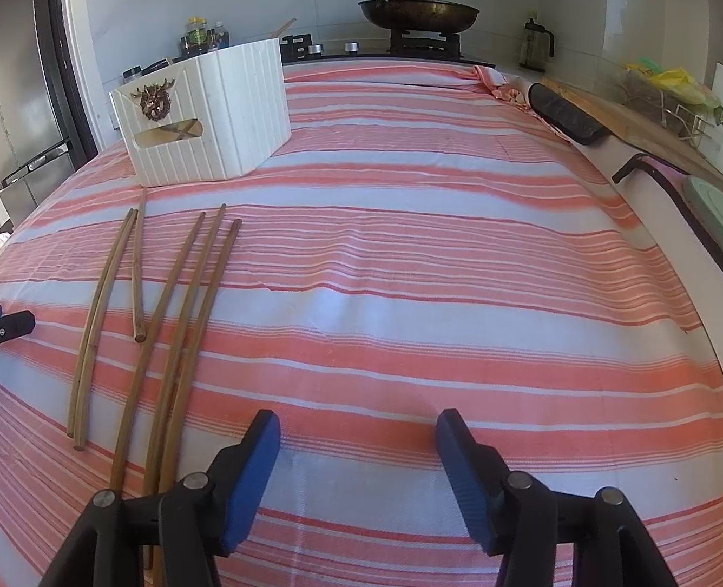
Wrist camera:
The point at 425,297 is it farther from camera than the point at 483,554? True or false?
true
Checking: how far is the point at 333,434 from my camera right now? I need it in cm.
11.7
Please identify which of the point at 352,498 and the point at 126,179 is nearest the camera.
point at 352,498
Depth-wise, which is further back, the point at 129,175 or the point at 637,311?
point at 129,175
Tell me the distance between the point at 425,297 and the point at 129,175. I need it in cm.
40.9
